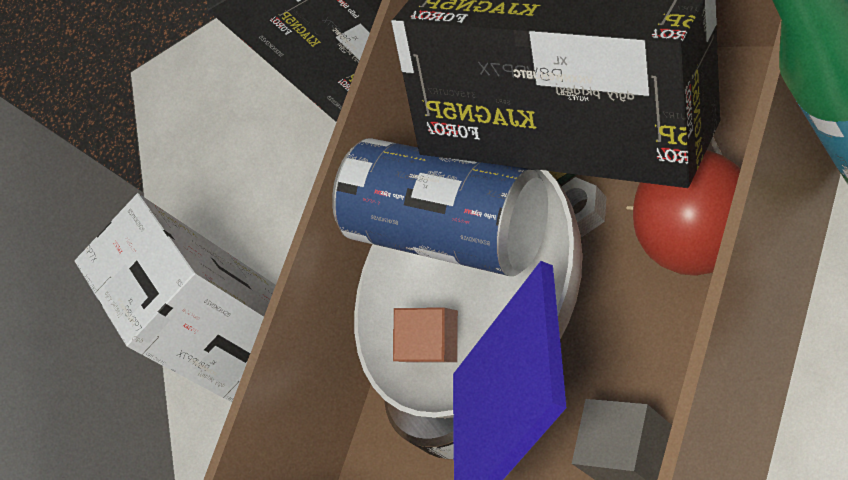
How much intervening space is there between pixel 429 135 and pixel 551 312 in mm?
155

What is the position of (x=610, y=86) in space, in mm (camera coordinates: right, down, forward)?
(102, -84, 739)

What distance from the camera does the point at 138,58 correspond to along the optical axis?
2.871 metres

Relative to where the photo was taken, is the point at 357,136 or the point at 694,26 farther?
the point at 357,136

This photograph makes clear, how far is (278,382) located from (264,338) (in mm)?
33

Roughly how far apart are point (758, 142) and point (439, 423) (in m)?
0.273

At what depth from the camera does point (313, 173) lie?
42.06 inches

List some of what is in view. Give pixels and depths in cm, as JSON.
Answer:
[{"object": "block", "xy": [620, 441], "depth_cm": 77.9}, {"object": "box", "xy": [564, 84], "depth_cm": 75.1}]

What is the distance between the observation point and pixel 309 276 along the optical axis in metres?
0.882

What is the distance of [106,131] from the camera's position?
9.252ft

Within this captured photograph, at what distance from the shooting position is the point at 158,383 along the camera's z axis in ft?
4.148

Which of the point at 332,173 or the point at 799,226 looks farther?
the point at 332,173

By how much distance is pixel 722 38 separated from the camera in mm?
901

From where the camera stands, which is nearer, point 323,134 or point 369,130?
point 369,130

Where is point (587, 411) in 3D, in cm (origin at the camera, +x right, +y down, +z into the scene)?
(9.7, 10.2, 79.8)

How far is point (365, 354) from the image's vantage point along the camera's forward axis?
0.867 m

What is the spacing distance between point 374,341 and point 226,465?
0.408 feet

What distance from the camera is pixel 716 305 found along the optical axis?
2.286 feet
